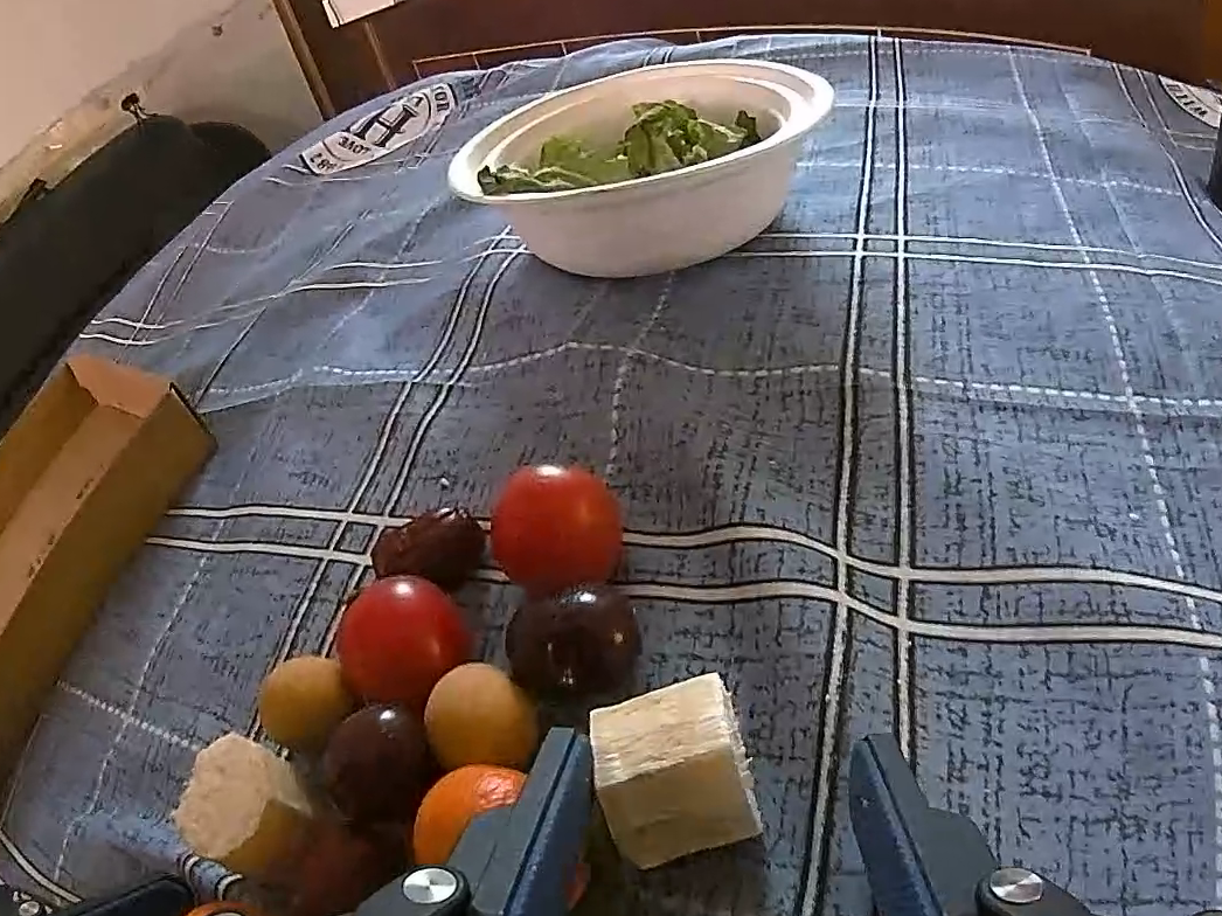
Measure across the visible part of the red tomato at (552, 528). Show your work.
Real span ≈ 3.1 cm
Opposite edges: (491, 528), (622, 528)
Apparent span = 622 - 491 = 131 px
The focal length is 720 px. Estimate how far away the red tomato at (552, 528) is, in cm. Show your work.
Distance = focal length · real span / apparent span = 720 · 3.1 / 131 = 17.0 cm
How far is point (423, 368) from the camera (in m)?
0.244
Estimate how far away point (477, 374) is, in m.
0.234
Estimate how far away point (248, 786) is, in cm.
12.7
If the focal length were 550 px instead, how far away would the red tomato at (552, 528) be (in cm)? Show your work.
Distance = focal length · real span / apparent span = 550 · 3.1 / 131 = 13.0 cm
